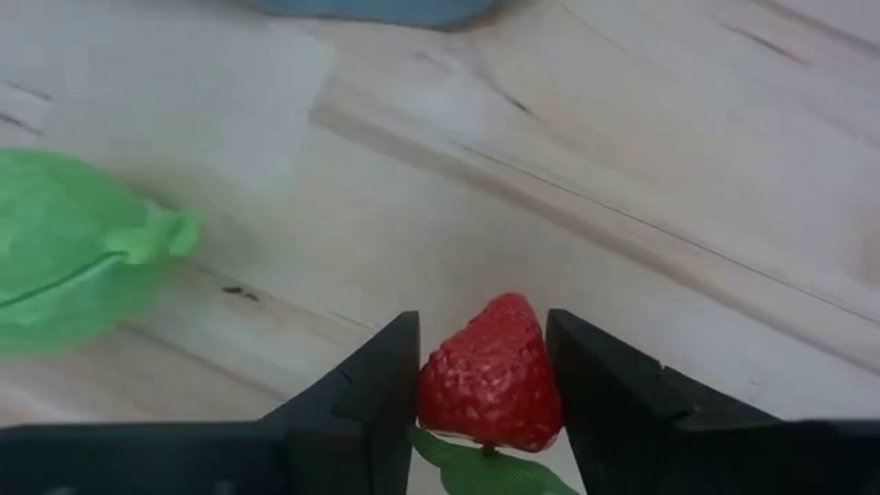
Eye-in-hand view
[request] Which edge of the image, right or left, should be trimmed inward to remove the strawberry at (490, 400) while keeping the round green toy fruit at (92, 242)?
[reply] right
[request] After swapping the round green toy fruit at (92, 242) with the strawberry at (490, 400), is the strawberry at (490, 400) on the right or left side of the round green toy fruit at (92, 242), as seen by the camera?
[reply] left
